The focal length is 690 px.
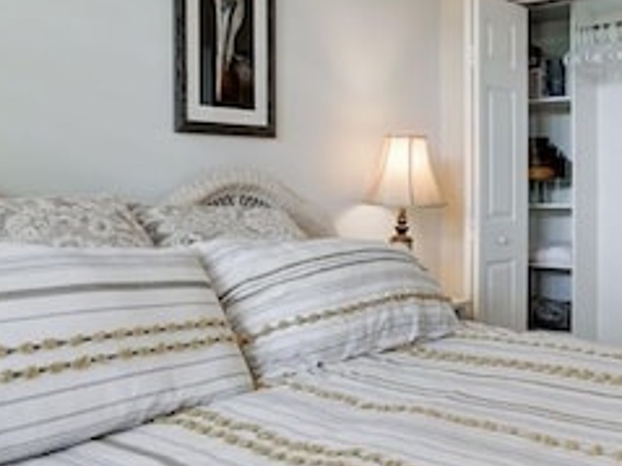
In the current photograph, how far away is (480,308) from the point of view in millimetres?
3015

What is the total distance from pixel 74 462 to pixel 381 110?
2.28m

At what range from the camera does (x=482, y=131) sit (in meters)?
2.99

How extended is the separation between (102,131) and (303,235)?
75 centimetres

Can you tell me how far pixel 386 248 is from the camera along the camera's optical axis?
1.93 metres

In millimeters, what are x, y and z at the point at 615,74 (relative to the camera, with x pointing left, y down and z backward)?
(-1631, -848, -3448)

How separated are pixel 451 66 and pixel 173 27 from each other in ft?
5.11

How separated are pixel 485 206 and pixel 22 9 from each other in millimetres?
1951

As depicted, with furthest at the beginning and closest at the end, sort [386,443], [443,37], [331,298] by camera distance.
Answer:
[443,37]
[331,298]
[386,443]

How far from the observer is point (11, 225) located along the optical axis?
1.66 m

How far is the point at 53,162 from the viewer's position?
6.89 ft

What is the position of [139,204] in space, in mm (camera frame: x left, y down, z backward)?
(476, -89, -2128)

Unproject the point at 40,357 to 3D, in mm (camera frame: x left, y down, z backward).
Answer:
(411, 192, -1193)

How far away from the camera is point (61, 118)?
2.12m

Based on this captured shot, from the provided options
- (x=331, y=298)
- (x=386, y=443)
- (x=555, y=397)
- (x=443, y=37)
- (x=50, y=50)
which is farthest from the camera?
(x=443, y=37)

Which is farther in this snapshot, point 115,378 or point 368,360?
point 368,360

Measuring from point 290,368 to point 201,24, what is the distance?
4.40 ft

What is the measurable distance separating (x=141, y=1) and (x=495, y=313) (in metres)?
1.96

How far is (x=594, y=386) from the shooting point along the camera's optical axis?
1.35m

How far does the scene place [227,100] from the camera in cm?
250

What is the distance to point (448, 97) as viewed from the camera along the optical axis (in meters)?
3.39

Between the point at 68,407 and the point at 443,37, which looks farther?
the point at 443,37
